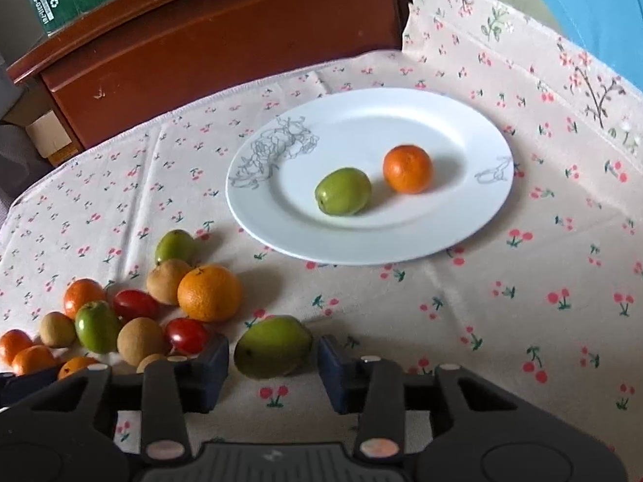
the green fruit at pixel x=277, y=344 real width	33 mm
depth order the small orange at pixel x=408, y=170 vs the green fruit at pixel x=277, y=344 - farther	the small orange
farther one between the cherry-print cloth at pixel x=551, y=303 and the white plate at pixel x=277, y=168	the white plate
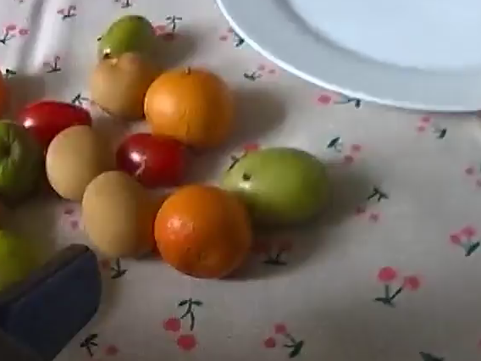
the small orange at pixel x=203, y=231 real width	32 mm
